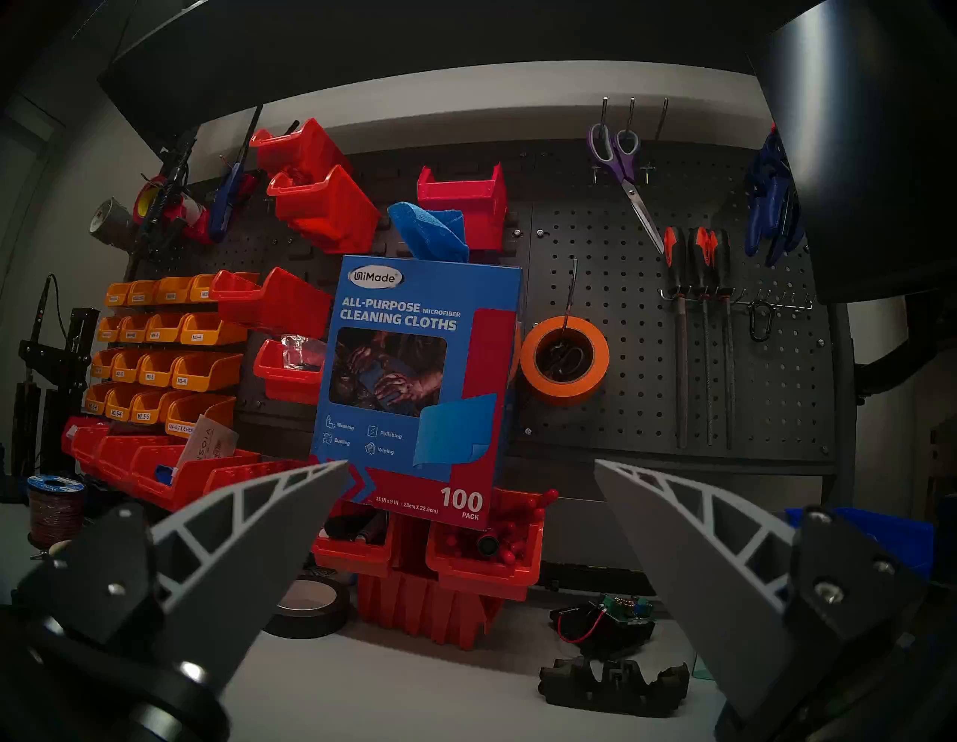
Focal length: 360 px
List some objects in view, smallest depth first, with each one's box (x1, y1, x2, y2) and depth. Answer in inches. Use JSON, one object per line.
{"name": "black plastic part", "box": [538, 656, 690, 718], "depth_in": 10.1}
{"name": "red storage bin", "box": [123, 445, 259, 512], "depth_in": 16.4}
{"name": "red storage bin", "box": [253, 340, 322, 405], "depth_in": 16.5}
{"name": "red storage bin", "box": [417, 163, 507, 251], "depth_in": 17.6}
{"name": "purple scissors", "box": [588, 97, 664, 254], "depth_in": 18.0}
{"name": "orange tape roll", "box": [520, 316, 610, 406], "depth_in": 18.7}
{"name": "red storage bin", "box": [210, 267, 333, 338], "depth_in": 19.3}
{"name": "red storage bin", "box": [249, 118, 352, 185], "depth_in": 20.3}
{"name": "orange storage bin", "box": [165, 394, 236, 438], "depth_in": 22.1}
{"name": "orange storage bin", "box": [130, 388, 193, 425], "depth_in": 22.7}
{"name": "orange storage bin", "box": [170, 352, 243, 392], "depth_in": 22.9}
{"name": "orange storage bin", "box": [136, 350, 185, 387], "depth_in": 23.5}
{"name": "orange storage bin", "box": [180, 312, 247, 346], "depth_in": 23.5}
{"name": "orange storage bin", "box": [154, 276, 194, 304], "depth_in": 23.5}
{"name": "orange storage bin", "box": [145, 312, 186, 343], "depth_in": 24.1}
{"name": "orange storage bin", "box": [111, 349, 147, 383], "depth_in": 24.2}
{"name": "orange storage bin", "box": [127, 280, 158, 306], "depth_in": 24.4}

